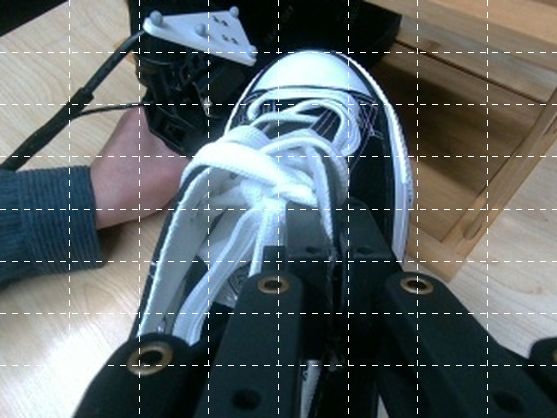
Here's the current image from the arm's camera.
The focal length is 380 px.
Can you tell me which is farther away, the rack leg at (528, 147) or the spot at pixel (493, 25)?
The rack leg at (528, 147)
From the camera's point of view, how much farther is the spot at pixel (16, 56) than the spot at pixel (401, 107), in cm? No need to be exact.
13 cm
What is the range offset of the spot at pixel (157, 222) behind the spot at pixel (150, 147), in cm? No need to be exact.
5 cm
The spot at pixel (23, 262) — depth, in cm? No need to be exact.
27 cm
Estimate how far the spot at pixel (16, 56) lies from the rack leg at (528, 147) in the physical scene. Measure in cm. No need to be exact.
59 cm
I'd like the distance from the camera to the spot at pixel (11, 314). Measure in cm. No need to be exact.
30 cm
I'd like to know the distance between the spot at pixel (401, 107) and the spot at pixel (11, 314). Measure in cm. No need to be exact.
38 cm
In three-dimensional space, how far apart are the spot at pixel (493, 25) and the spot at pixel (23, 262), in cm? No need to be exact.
31 cm
